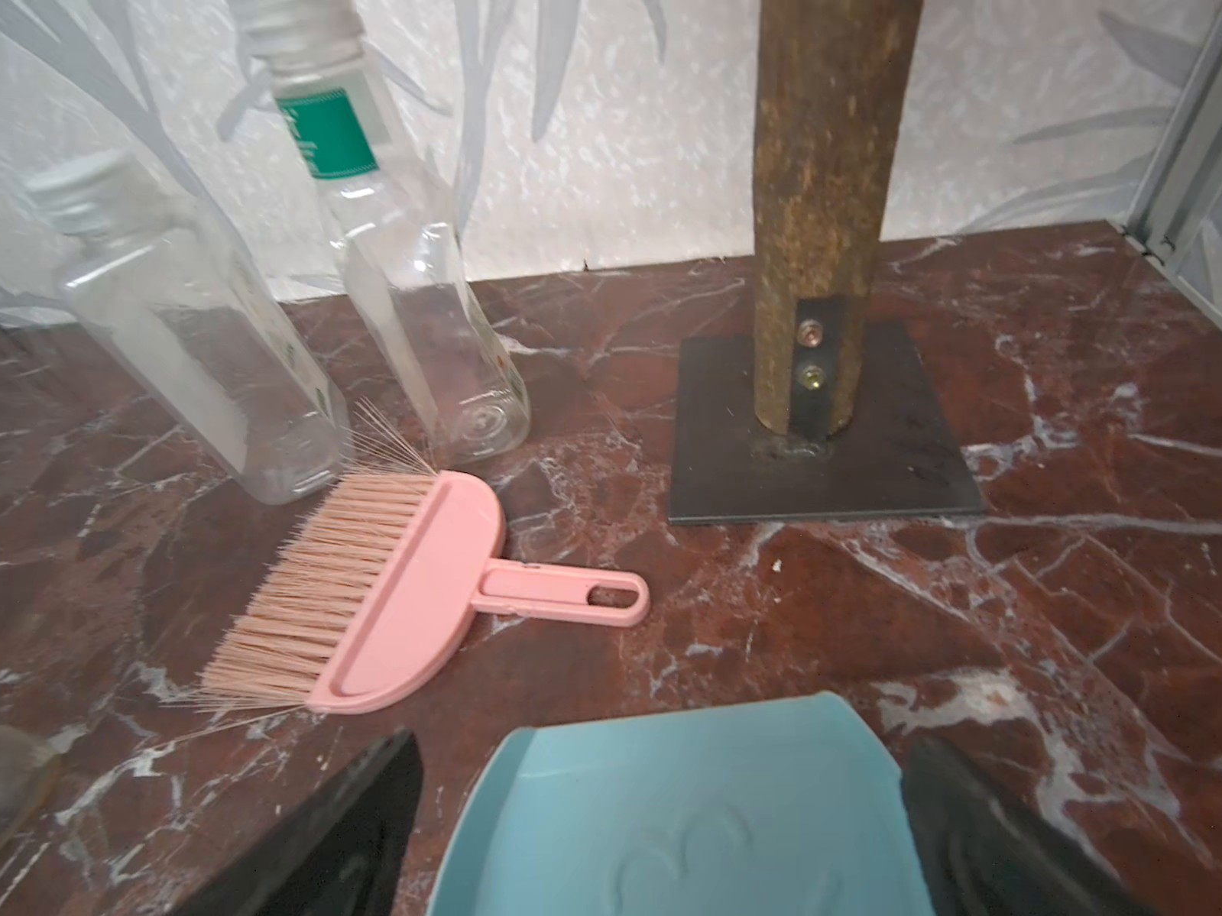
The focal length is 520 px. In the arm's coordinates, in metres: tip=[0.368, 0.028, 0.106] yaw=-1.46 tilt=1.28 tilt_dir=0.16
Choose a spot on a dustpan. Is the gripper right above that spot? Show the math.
Dustpan: pixel (678, 817)
Spot straight below the gripper: (709, 873)
Gap right in the picture ≈ -0.009 m
Gap up in the picture ≈ 0.014 m
Picture right, in the arm's axes = (cos(yaw), sin(yaw)) = (cos(-1.46), sin(-1.46)) = (0.111, -0.994)
Picture up, in the arm's axes = (-sin(yaw), cos(yaw)) = (0.994, 0.111)
Move = gap right × picture right + gap up × picture up = -0.009 × (0.111, -0.994) + 0.014 × (0.994, 0.111) = (0.013, 0.010) m
New position = tip + move = (0.368, 0.028) + (0.013, 0.010) = (0.381, 0.038) m
Length of the move = √(0.013² + 0.010²) = 0.016 m
Lined up (within 0.02 m)? 0.016 < 0.02, so yes
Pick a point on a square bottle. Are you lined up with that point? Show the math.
Square bottle: pixel (192, 341)
Spot straight below the gripper: (709, 873)
Gap right in the picture ≈ -0.224 m
Gap up in the picture ≈ 0.179 m
Picture right, in the arm's axes = (cos(yaw), sin(yaw)) = (cos(-1.46), sin(-1.46)) = (0.111, -0.994)
Picture up, in the arm's axes = (-sin(yaw), cos(yaw)) = (0.994, 0.111)
Move = gap right × picture right + gap up × picture up = -0.224 × (0.111, -0.994) + 0.179 × (0.994, 0.111) = (0.153, 0.243) m
New position = tip + move = (0.368, 0.028) + (0.153, 0.243) = (0.521, 0.271) m
Length of the move = √(0.153² + 0.243²) = 0.287 m
Lined up (within 0.02 m)? 0.287 ≥ 0.02, so no
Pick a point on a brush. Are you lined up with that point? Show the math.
Brush: pixel (387, 587)
Spot straight below the gripper: (709, 873)
Gap right in the picture ≈ -0.146 m
Gap up in the picture ≈ 0.106 m
Picture right, in the arm's axes = (cos(yaw), sin(yaw)) = (cos(-1.46), sin(-1.46)) = (0.111, -0.994)
Picture up, in the arm's axes = (-sin(yaw), cos(yaw)) = (0.994, 0.111)
Move = gap right × picture right + gap up × picture up = -0.146 × (0.111, -0.994) + 0.106 × (0.994, 0.111) = (0.089, 0.157) m
New position = tip + move = (0.368, 0.028) + (0.089, 0.157) = (0.457, 0.185) m
Length of the move = √(0.089² + 0.157²) = 0.180 m
Lined up (within 0.02 m)? 0.180 ≥ 0.02, so no
